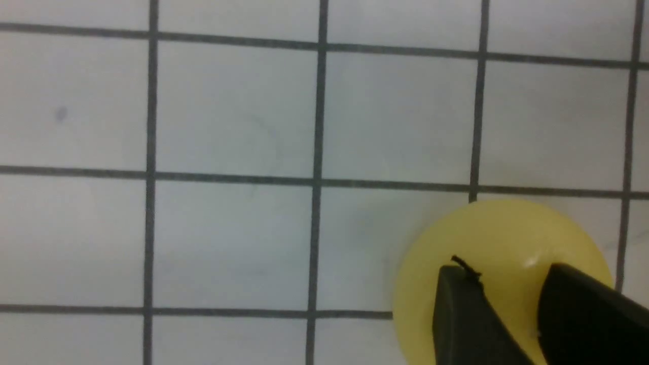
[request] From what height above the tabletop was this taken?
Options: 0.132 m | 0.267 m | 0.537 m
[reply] 0.132 m
